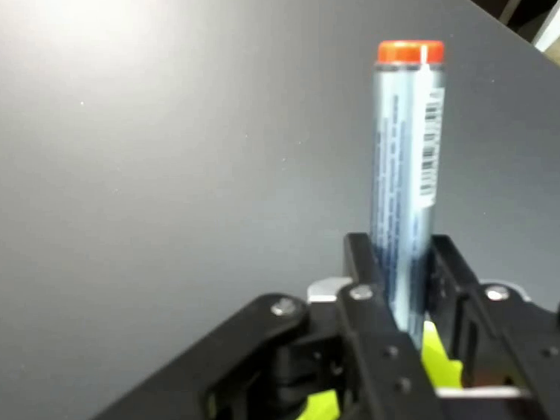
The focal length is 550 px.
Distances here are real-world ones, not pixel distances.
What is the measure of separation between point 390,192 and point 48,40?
0.30 meters

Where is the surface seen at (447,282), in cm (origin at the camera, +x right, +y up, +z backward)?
(4.5, -1.9, -14.3)

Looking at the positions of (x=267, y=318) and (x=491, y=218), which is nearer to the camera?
(x=267, y=318)

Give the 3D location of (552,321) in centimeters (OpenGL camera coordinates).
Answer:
(6.1, -2.5, -12.1)

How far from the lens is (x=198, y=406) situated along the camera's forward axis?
0.09 metres

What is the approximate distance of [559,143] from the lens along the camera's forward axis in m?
0.33

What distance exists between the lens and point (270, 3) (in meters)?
0.37

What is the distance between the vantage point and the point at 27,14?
0.38m

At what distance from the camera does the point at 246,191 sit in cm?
33.2

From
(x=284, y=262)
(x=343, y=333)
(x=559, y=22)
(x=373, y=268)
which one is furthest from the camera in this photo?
(x=559, y=22)

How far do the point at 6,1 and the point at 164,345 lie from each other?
0.851 feet

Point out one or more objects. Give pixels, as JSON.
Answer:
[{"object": "cup", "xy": [314, 418]}]

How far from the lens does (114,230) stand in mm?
328

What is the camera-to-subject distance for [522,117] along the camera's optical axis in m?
0.34

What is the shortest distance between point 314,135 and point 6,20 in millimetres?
223

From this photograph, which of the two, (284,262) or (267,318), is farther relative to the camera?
(284,262)

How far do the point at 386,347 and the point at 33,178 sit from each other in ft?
0.98

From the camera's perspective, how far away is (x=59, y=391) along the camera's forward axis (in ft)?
0.99
